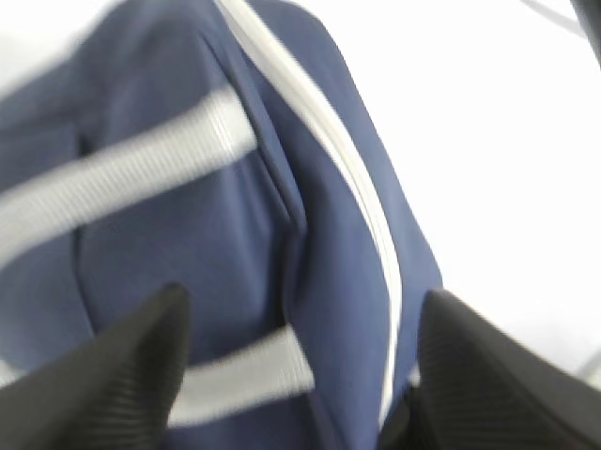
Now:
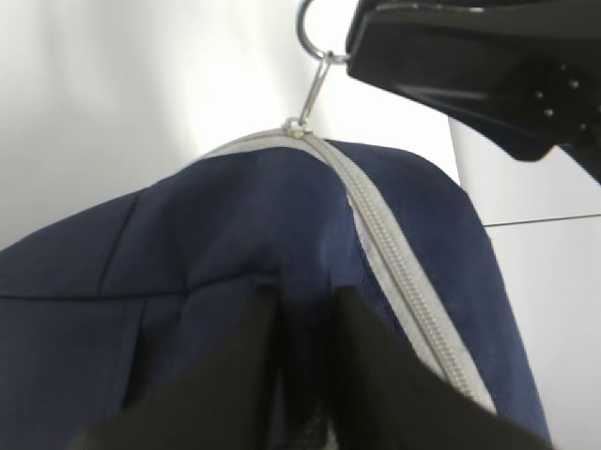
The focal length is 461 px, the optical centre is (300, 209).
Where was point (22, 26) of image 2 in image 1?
out of view
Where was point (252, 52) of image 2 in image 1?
out of view
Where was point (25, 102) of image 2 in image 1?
out of view
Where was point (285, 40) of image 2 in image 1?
out of view
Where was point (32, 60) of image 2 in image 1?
out of view
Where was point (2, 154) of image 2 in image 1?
out of view
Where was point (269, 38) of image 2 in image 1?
out of view
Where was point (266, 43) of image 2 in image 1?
out of view
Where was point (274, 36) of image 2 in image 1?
out of view
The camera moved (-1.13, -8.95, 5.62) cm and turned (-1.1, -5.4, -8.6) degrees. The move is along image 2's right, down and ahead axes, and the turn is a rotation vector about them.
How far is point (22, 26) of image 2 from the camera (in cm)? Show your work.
In image 1: out of view, so can't triangulate
Depth ≈ 23.5 cm
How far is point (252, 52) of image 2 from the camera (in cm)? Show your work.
In image 1: out of view, so can't triangulate
Depth ≈ 35.5 cm
